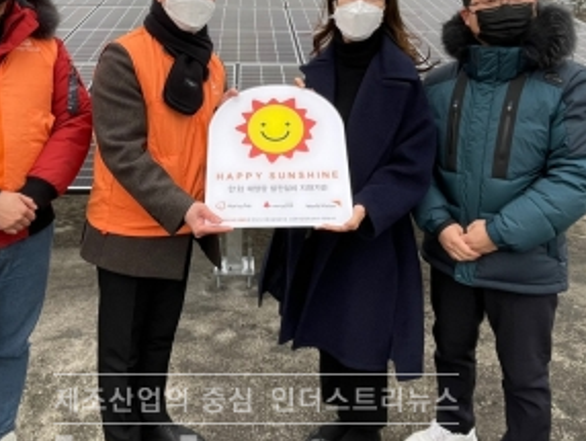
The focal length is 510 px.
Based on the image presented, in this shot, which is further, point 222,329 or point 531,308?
point 222,329

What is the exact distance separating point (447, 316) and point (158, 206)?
142cm

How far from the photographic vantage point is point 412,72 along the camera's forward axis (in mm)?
2021

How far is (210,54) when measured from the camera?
2.04 metres

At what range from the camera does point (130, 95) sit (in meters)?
1.88

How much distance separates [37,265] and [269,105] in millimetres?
1199

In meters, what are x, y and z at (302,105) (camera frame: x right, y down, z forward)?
(0.03, -0.48, 2.03)

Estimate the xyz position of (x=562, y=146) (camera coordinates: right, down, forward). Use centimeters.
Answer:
(104, -31, 203)

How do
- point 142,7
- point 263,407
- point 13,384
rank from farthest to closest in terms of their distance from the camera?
point 142,7 → point 263,407 → point 13,384

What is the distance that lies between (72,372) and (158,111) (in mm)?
2262

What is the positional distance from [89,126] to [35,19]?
48 cm

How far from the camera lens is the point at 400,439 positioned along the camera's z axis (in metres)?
3.02

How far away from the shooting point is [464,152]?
2160mm

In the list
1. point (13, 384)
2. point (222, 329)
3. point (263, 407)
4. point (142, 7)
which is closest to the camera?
point (13, 384)

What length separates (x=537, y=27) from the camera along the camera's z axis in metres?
1.96

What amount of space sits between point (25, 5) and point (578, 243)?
20.0ft

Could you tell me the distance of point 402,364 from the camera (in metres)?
2.41

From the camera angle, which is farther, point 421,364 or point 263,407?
point 263,407

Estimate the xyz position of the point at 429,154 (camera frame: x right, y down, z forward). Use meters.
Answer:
(0.55, -0.29, 2.12)

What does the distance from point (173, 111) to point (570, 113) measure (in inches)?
60.8

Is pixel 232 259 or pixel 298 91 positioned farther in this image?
pixel 232 259

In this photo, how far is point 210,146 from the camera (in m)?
1.98

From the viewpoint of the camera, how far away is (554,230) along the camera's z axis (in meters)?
2.02
